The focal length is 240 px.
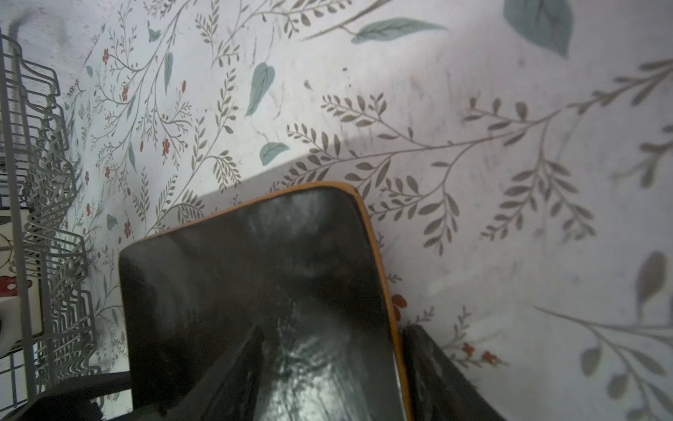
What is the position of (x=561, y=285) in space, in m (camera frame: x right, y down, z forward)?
(0.072, 0.024, 0.074)

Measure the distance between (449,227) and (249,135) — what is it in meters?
0.124

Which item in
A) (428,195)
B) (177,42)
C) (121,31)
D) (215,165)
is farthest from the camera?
(121,31)

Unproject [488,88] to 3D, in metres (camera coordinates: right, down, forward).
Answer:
(0.055, -0.039, 0.084)

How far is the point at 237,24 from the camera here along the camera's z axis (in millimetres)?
154

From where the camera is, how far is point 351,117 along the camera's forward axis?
112 millimetres

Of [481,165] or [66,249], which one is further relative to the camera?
[66,249]

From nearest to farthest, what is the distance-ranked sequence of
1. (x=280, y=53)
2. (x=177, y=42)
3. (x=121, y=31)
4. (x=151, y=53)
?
(x=280, y=53)
(x=177, y=42)
(x=151, y=53)
(x=121, y=31)

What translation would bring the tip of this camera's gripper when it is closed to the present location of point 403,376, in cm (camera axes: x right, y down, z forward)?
(3.0, 1.6, 0.3)

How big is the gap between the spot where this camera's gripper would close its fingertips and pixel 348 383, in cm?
3.2

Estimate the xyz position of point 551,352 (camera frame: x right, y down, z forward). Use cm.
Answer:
(7.0, 4.5, 7.6)

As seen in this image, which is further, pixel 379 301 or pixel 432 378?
pixel 379 301

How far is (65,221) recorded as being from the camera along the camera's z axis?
36.3 centimetres

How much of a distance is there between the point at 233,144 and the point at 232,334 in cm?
11.4

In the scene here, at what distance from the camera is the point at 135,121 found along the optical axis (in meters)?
0.234

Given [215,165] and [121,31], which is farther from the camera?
[121,31]

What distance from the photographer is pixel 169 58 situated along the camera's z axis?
19.9cm

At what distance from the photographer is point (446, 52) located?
0.091 m

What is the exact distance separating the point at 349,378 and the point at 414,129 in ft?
0.354

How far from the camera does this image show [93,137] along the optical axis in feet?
0.976

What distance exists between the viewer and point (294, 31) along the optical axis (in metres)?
0.129

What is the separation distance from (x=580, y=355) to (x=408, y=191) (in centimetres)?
7.1

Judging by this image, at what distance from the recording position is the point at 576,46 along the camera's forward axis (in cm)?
7.3

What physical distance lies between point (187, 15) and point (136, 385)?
10.56 inches

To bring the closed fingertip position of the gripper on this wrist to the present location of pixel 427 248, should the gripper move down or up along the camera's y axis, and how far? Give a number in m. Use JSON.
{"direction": "up", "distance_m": 0.034}

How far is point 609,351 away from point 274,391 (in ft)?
0.452

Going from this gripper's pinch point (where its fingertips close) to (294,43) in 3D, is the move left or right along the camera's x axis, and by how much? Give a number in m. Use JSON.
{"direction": "left", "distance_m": 0.020}
